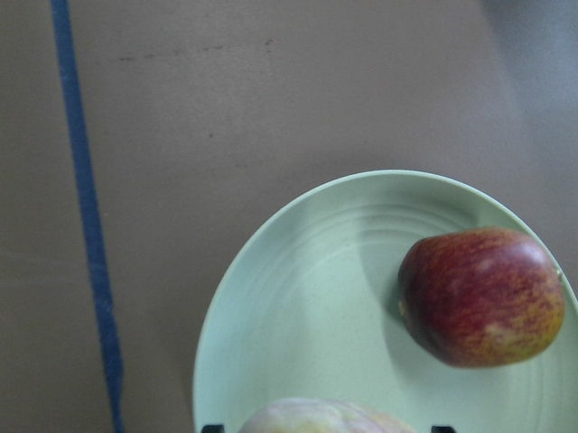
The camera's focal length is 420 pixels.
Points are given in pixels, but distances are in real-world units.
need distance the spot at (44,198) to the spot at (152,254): About 6.9 centimetres.
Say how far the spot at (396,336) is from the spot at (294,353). Best guess: 6.3 centimetres.
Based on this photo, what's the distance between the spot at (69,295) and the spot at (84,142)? Roughly 9.0 centimetres.
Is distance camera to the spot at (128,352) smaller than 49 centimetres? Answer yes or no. Yes
